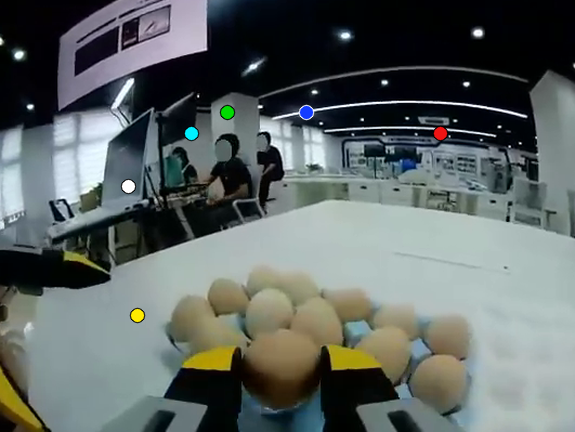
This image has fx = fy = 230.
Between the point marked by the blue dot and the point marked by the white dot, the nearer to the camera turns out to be the point marked by the white dot.
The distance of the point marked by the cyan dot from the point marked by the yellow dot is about 5 ft.
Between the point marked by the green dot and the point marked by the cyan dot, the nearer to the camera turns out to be the point marked by the cyan dot.
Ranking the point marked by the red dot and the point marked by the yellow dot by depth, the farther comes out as the point marked by the red dot.
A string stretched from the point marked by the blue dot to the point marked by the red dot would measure 11 ft.
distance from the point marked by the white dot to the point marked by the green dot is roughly 13 ft
